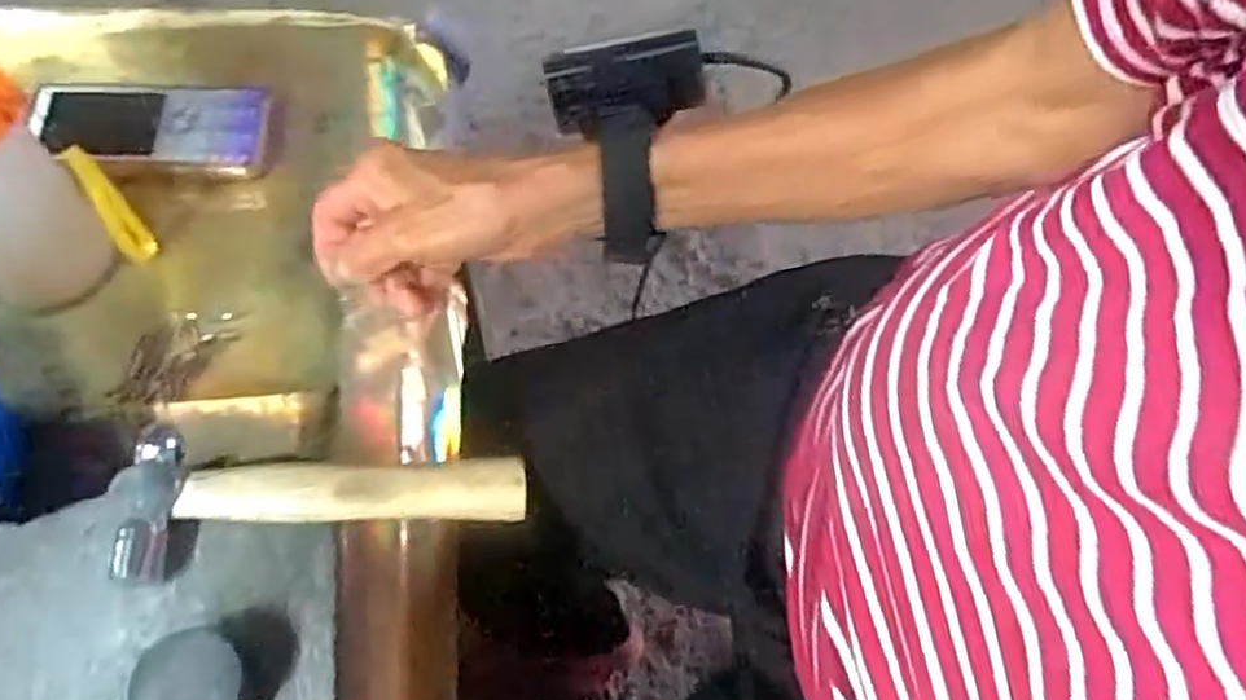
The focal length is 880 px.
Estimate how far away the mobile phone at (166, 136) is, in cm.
47.1
